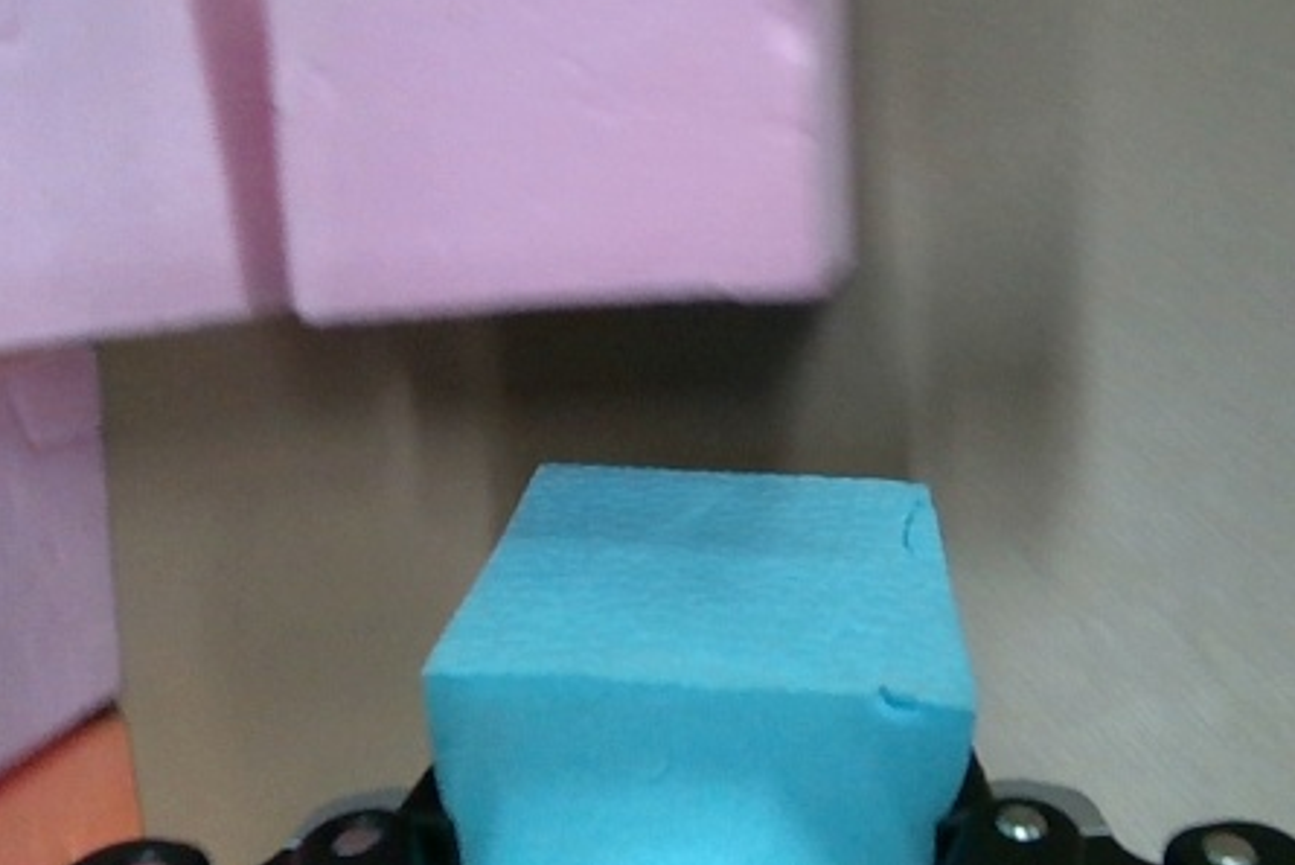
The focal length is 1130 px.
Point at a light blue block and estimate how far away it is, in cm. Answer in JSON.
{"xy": [699, 682], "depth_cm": 11.5}
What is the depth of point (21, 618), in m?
0.18
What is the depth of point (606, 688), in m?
0.12
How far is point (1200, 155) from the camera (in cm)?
17.1
